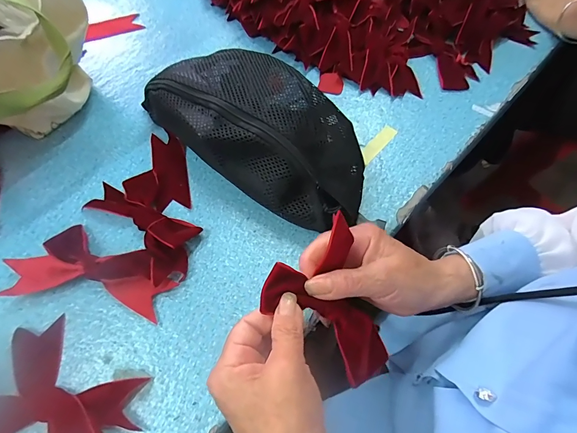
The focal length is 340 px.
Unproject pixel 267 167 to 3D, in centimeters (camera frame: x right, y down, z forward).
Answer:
(-2.0, -4.7, 32.8)

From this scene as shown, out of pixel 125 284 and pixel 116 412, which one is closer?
pixel 116 412

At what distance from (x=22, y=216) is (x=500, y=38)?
0.672 m

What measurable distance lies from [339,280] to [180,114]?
0.235 meters

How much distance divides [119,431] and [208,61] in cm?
37.0

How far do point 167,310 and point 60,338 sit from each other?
3.87 inches

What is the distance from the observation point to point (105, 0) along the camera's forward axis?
535 millimetres

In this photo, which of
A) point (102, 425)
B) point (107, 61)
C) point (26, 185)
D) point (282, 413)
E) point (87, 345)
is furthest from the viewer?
point (107, 61)

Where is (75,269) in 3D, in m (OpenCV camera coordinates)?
(-0.208, 0.051, 0.330)

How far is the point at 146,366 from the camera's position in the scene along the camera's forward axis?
30.3 cm

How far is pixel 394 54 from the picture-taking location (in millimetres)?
466

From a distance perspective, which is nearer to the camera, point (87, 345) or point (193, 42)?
point (87, 345)

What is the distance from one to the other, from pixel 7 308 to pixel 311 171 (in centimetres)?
32.2

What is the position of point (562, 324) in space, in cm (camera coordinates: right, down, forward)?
(18.0, 7.1, 22.2)

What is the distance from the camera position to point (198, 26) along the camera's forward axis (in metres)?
0.522

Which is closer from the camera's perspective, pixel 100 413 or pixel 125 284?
pixel 100 413

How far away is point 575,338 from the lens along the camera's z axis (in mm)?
197

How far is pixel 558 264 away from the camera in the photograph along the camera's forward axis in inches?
11.70

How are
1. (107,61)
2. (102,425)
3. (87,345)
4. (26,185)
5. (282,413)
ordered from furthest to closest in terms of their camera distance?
(107,61) → (26,185) → (87,345) → (102,425) → (282,413)

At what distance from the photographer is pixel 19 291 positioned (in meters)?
0.318

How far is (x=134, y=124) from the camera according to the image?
0.430 metres

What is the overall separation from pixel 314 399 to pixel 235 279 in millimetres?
163

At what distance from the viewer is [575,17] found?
0.420 m
